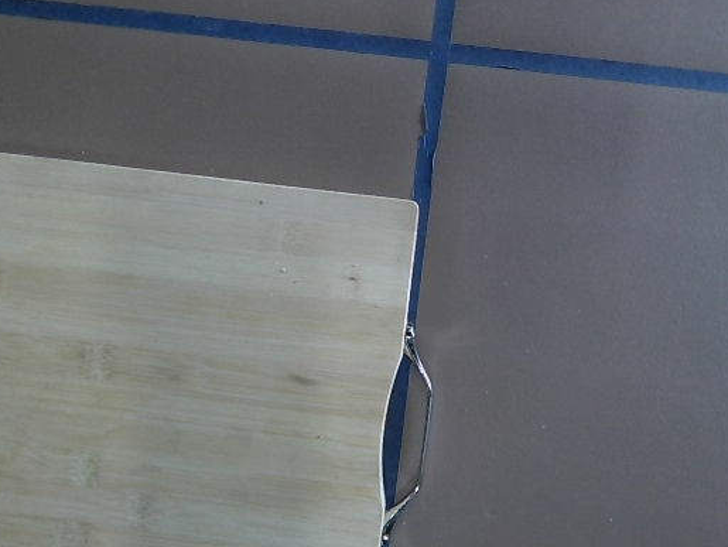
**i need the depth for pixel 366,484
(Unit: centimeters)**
34.7 centimetres.

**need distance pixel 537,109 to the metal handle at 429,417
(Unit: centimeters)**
17.6 centimetres.

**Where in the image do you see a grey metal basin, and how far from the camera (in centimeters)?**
Grey metal basin not visible.

